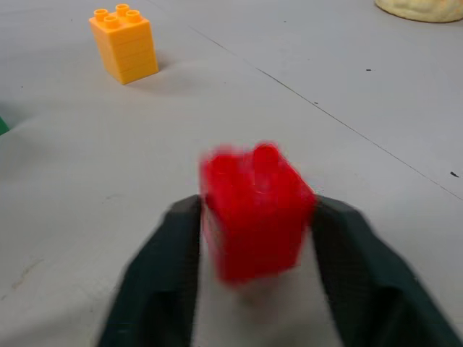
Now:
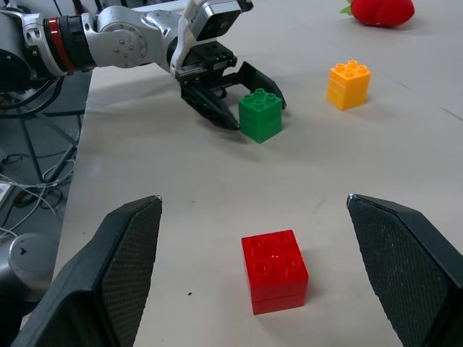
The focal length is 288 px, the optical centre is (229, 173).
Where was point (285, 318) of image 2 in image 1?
out of view
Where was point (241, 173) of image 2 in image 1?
out of view
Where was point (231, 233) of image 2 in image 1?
out of view
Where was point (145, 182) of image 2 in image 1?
out of view
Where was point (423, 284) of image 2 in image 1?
on the gripper
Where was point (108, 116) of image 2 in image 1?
out of view
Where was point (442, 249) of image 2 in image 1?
on the gripper
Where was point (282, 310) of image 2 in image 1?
out of view
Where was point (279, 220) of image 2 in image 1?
out of view
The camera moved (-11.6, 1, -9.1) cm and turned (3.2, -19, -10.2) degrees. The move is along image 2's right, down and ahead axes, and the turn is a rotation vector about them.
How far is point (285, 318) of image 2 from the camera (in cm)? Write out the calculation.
Same point in image 1: out of view, so can't triangulate
Depth ≈ 16.2 cm
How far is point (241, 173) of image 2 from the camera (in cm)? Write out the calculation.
Same point in image 1: out of view, so can't triangulate
Depth ≈ 25.3 cm
